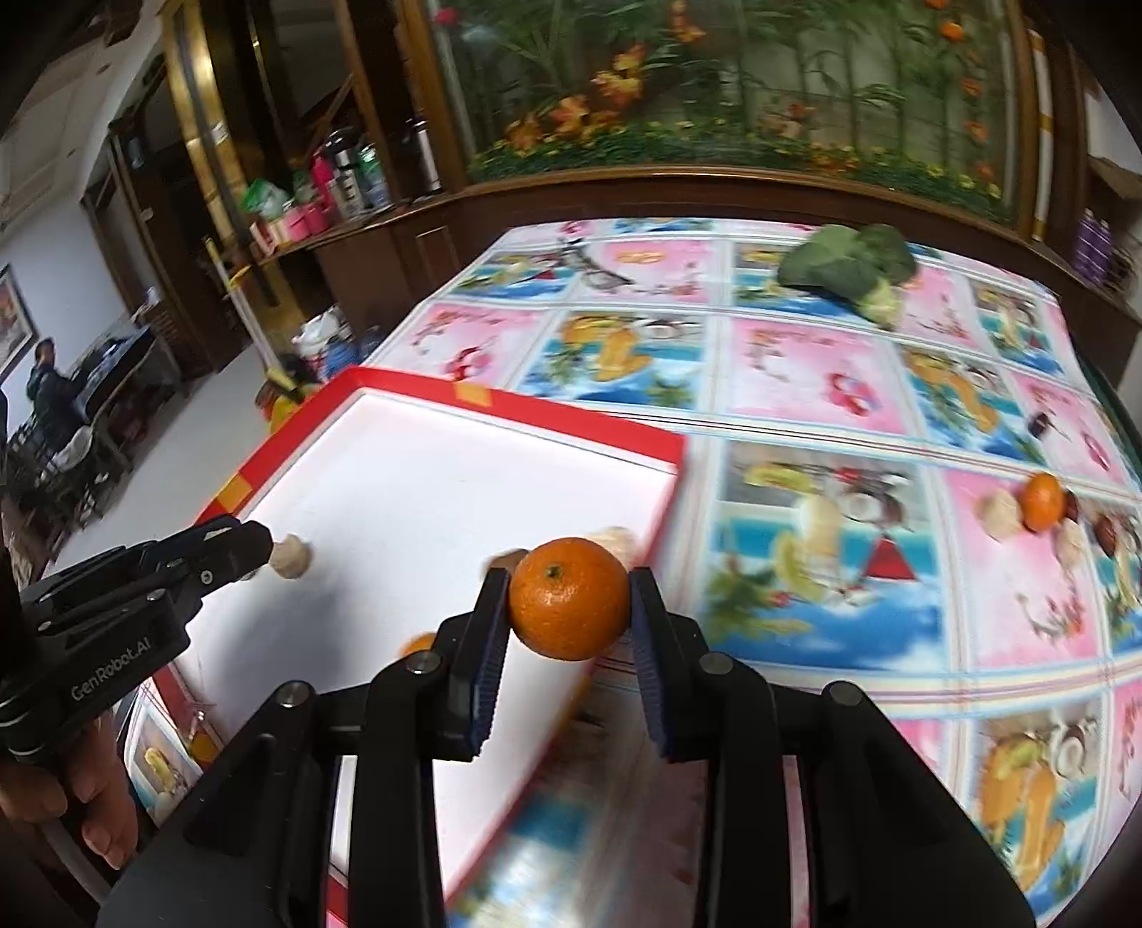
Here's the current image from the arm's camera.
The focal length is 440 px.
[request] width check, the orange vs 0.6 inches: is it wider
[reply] yes
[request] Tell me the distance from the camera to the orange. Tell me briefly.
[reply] 3.8 inches.
